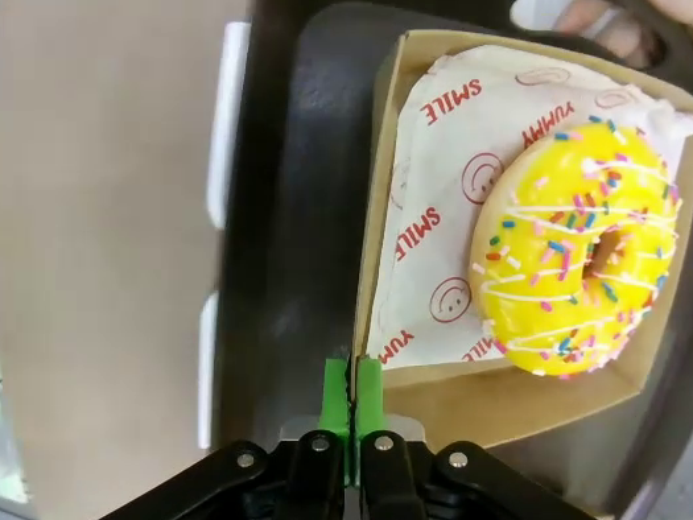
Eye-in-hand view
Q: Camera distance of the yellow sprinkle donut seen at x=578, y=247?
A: 13.1cm
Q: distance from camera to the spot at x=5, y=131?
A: 35.4cm
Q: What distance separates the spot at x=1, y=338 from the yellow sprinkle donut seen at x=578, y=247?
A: 52.1cm
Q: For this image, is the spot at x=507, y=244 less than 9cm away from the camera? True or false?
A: false
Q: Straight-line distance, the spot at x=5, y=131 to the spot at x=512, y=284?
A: 44.4cm
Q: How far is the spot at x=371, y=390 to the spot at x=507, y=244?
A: 5.7cm
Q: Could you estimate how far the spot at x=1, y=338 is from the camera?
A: 40.8cm
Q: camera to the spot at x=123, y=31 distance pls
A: 34.5cm
